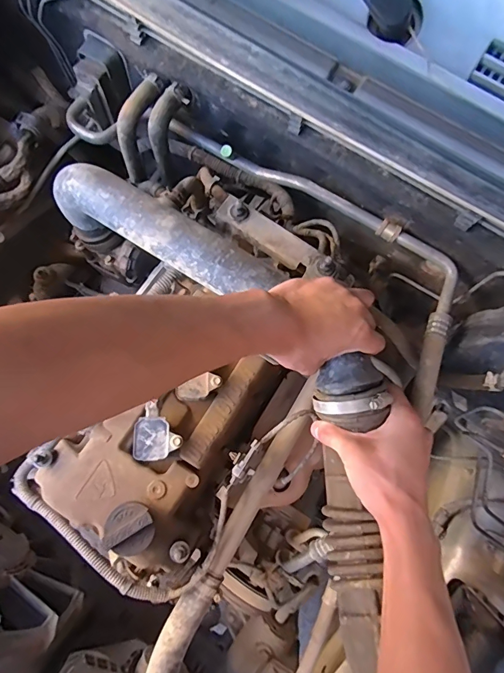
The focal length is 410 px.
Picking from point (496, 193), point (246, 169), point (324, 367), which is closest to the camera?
point (496, 193)

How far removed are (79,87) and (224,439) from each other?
52.5 cm

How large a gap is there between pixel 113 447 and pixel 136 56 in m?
0.472

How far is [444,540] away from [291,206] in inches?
20.78

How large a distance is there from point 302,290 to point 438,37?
0.772 feet

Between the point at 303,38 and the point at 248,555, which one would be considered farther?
the point at 248,555

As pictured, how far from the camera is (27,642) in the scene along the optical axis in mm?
503

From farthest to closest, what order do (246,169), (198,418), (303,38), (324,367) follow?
(246,169) → (198,418) → (324,367) → (303,38)

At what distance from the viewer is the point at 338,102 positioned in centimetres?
31.5

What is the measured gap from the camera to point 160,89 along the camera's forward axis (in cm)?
52.7

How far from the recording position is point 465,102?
0.317 m

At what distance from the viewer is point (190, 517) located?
0.496 m

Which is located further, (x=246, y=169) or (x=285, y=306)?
(x=246, y=169)

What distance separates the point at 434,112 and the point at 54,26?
514 mm

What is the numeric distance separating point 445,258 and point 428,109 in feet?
0.747

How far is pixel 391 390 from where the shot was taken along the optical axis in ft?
1.396

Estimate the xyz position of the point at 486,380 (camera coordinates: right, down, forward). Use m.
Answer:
(0.266, 0.050, 0.462)

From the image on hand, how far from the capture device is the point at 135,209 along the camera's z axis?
1.452 feet

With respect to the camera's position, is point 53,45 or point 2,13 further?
point 53,45

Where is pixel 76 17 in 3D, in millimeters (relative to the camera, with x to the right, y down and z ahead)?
(-222, -404, 517)

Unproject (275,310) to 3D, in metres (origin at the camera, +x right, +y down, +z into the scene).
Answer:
(0.020, -0.022, 0.352)

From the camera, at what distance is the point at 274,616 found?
29.57 inches

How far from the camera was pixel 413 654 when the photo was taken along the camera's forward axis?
0.933 ft
